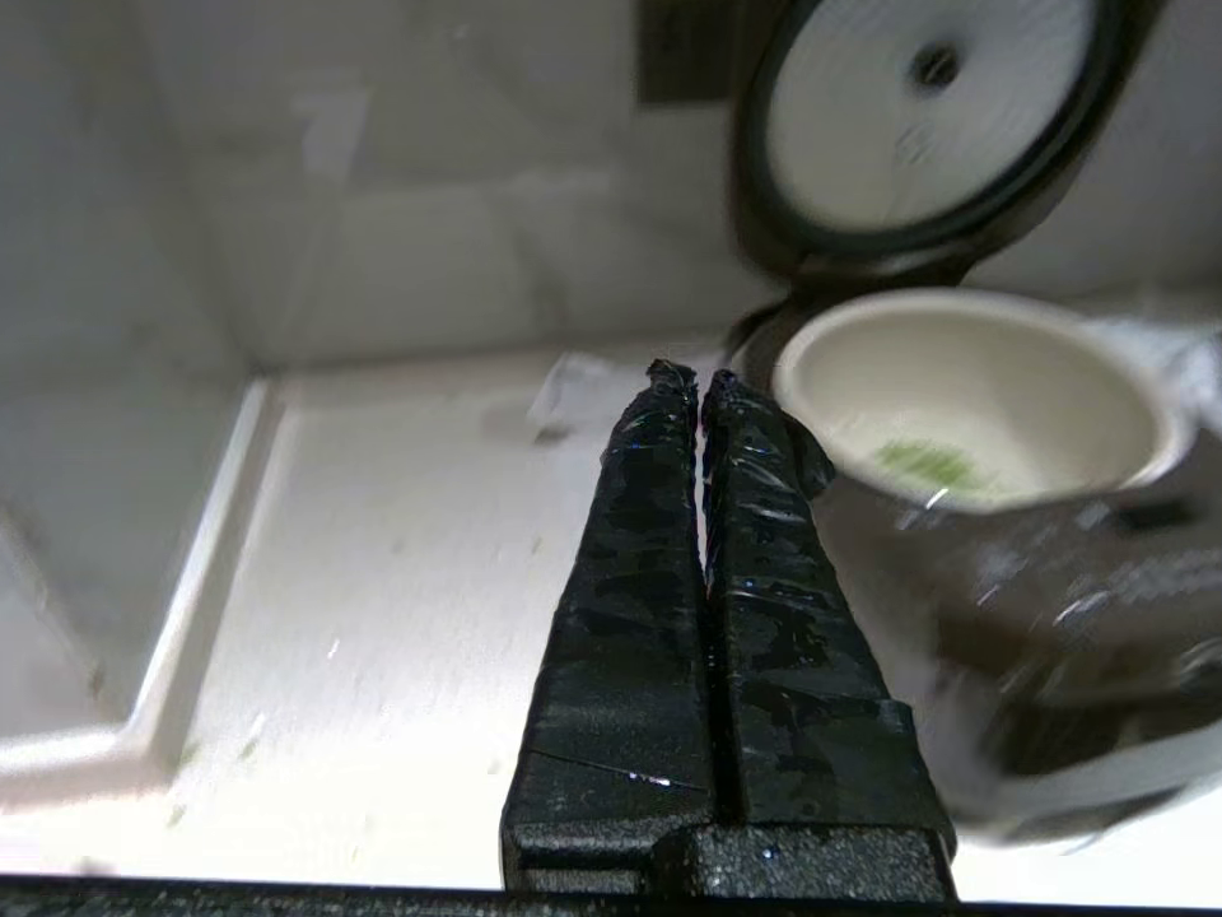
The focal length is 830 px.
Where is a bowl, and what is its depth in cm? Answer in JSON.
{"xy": [969, 405], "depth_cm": 63.6}
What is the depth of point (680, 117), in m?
0.73
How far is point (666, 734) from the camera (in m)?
0.08
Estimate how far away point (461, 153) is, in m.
0.73
